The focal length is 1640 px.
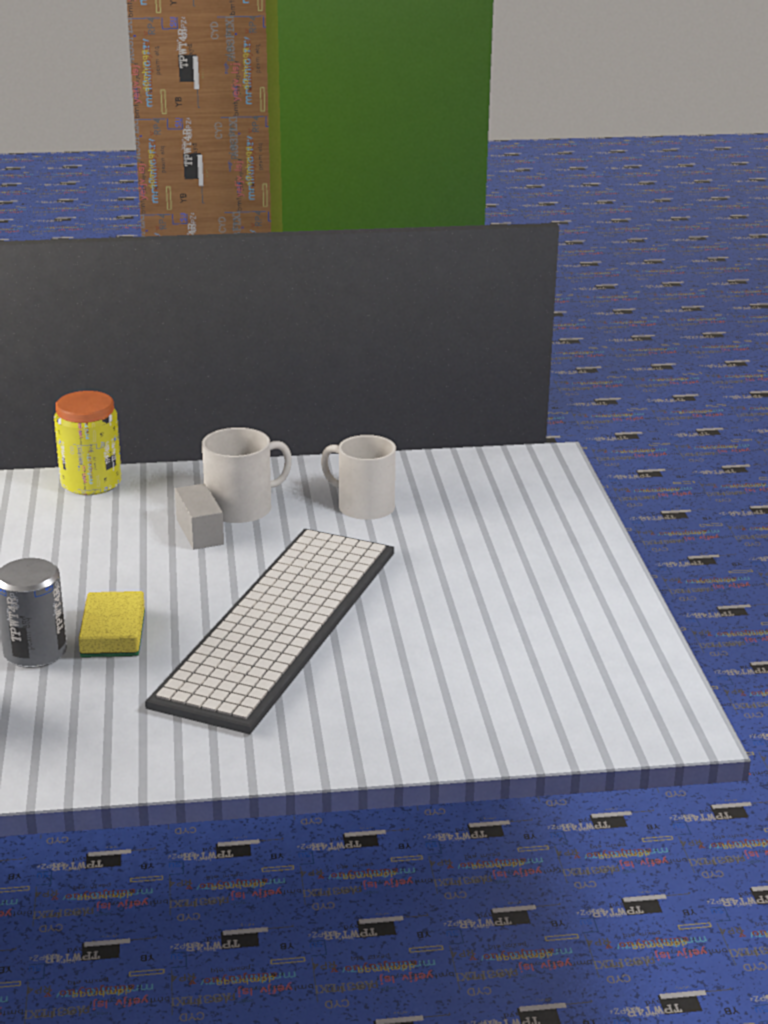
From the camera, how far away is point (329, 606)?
6.551ft

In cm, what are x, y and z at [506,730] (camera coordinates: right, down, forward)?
(13.5, 24.0, 180.2)

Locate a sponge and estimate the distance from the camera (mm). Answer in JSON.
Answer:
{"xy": [112, 624], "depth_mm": 1934}

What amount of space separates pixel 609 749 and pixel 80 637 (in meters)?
0.624

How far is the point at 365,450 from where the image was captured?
2263 millimetres

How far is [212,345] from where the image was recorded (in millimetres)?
2568

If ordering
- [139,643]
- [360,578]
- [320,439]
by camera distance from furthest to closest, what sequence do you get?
[320,439]
[360,578]
[139,643]

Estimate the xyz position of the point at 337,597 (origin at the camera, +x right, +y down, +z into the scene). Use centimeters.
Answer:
(-5.7, 10.5, 201.6)

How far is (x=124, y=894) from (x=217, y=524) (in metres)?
0.781

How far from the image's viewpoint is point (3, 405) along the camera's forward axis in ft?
8.433

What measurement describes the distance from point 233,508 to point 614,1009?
3.064 ft

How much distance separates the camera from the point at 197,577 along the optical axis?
208.9 cm

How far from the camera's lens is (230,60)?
4072 mm

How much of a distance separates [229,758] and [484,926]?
947mm

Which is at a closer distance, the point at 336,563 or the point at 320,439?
the point at 336,563

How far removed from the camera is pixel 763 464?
13.128 ft

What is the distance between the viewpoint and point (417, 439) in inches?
105.97

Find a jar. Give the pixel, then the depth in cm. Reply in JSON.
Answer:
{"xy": [87, 443], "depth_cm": 224.2}

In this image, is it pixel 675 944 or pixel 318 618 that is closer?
pixel 318 618
